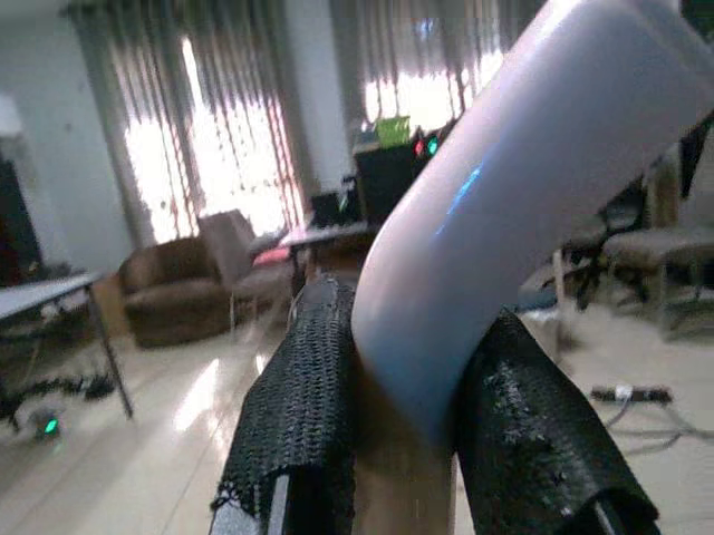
Prompt: Point (457, 167) to point (421, 474), how far in m? Number only.
Response: 0.051

Prompt: Camera distance of point (431, 276) in m? Number only.
Response: 0.066

Prompt: i need the depth for point (398, 270)
In m, please. Number only.
Response: 0.070

Prompt: What is the distance between the camera and point (401, 492) in m? Number only.
Response: 0.079

Prompt: Depth of point (457, 167) from the viewer in m? Number only.
Response: 0.066

Prompt: Could you tell me how far apart point (398, 270) and point (401, 492) really are in m? Number only.
Response: 0.040

Prompt: Compute the depth of point (437, 467) in camera coordinates. In m, please. Number only.
Response: 0.077

